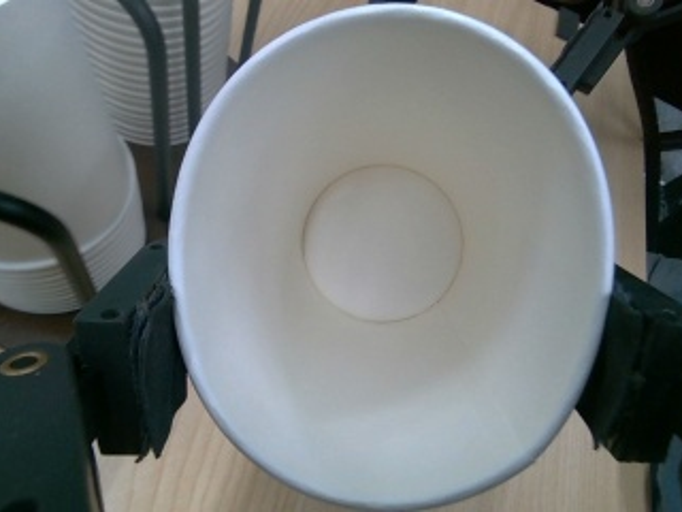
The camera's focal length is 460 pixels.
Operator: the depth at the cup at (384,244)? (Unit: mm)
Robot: 138 mm
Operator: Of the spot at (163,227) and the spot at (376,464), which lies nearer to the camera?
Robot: The spot at (376,464)
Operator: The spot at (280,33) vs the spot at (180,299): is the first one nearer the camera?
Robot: No
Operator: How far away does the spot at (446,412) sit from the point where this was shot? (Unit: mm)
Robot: 92 mm
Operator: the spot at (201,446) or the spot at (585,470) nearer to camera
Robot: The spot at (201,446)
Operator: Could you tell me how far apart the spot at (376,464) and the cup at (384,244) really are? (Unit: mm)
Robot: 69 mm
